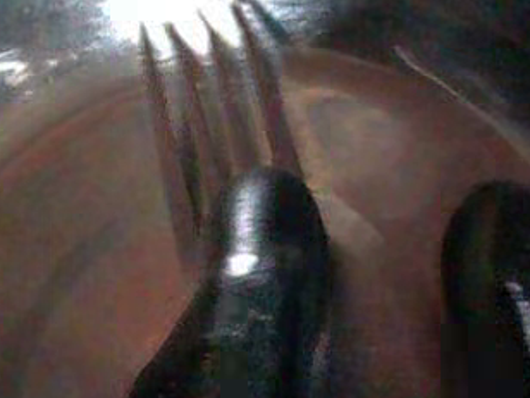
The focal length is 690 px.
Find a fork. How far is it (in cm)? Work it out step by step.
Position in the image: (217, 104)
Edges: (156, 138), (285, 117)
Size in pixels = √((285 - 156)² + (138 - 117)²) = 131 px
Real size ≈ 2.4 cm
Depth = focal length · real size / size in pixels = 690 · 2.4 / 131 = 12.6 cm
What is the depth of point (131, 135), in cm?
12.6
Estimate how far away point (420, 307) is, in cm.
10.4
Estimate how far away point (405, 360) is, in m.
0.099
